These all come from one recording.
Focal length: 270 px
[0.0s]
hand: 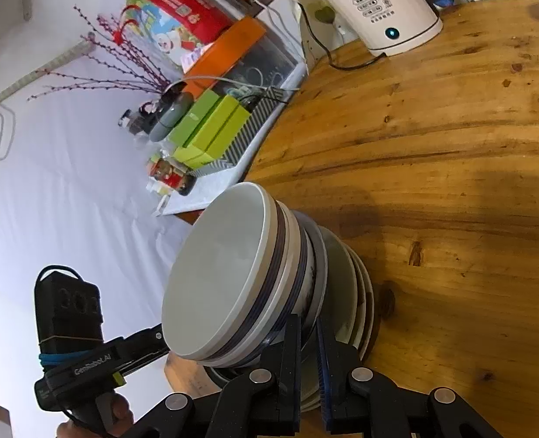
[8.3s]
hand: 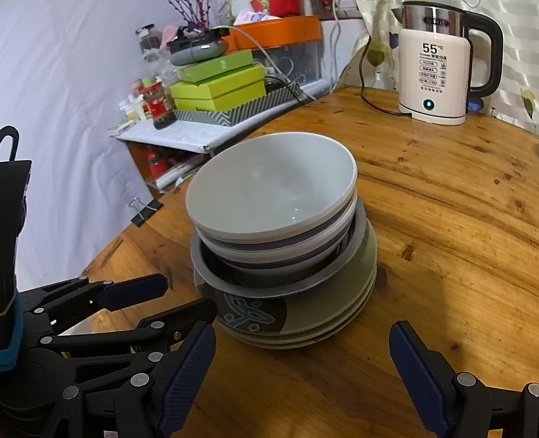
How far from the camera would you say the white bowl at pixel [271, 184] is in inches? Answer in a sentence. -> From the viewpoint of this photo, the white bowl at pixel [271, 184] is 8.4 inches away.
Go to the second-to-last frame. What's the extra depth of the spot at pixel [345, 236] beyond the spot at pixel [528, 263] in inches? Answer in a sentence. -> From the camera, the spot at pixel [345, 236] is more distant than the spot at pixel [528, 263] by 5.0 inches.
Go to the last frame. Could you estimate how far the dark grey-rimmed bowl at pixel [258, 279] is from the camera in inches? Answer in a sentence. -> The dark grey-rimmed bowl at pixel [258, 279] appears at a camera distance of 6.3 inches.
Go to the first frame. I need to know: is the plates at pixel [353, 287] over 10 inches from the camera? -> No.
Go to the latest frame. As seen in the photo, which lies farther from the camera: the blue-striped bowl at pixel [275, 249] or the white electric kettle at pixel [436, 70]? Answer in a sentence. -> Between the blue-striped bowl at pixel [275, 249] and the white electric kettle at pixel [436, 70], the one lying at greater depth is the white electric kettle.
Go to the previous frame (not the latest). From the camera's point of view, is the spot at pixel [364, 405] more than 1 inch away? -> Yes.
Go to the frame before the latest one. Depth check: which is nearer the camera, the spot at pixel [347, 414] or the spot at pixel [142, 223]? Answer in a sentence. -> For the spot at pixel [347, 414] versus the spot at pixel [142, 223], closer to the camera is the spot at pixel [347, 414].
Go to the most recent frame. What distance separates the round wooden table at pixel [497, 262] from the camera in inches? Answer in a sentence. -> Relative to the camera, the round wooden table at pixel [497, 262] sits at a depth of 7.1 inches.
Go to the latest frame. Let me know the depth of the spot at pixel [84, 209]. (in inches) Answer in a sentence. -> The spot at pixel [84, 209] appears at a camera distance of 37.5 inches.
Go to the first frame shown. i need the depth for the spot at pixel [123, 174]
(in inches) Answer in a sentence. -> The range from the camera to the spot at pixel [123, 174] is 40.5 inches.
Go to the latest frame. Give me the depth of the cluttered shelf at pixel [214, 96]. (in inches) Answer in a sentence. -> The distance between the lens and the cluttered shelf at pixel [214, 96] is 21.0 inches.
